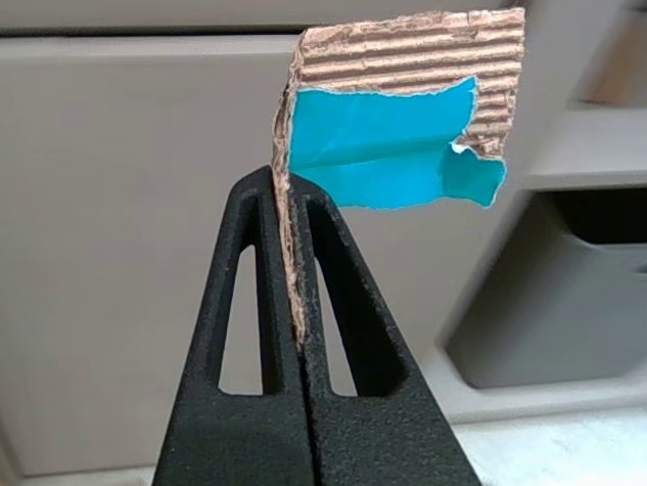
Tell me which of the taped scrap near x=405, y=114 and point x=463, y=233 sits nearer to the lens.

The taped scrap near x=405, y=114.

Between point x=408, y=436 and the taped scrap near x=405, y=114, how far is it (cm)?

8 centimetres.

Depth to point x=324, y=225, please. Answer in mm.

124 millimetres.

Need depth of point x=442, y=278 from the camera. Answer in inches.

21 inches.

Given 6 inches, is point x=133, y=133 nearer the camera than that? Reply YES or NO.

NO.

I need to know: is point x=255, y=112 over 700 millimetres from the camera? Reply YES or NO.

NO.

